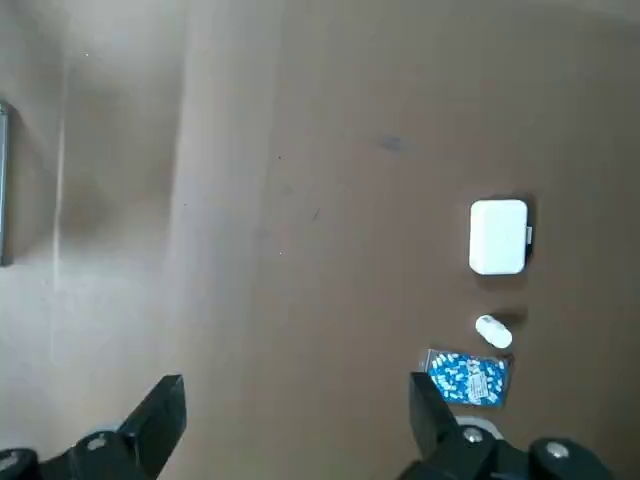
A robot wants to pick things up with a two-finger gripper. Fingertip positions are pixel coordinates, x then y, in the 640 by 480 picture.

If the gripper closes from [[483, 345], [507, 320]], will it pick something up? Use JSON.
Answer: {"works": true}

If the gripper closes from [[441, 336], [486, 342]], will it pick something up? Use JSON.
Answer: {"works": false, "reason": "finger_hits_object"}

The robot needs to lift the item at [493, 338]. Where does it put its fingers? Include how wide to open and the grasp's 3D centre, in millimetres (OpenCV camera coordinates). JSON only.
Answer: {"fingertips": [[480, 343], [504, 317]], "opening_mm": 53, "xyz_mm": [260, 135, 585]}

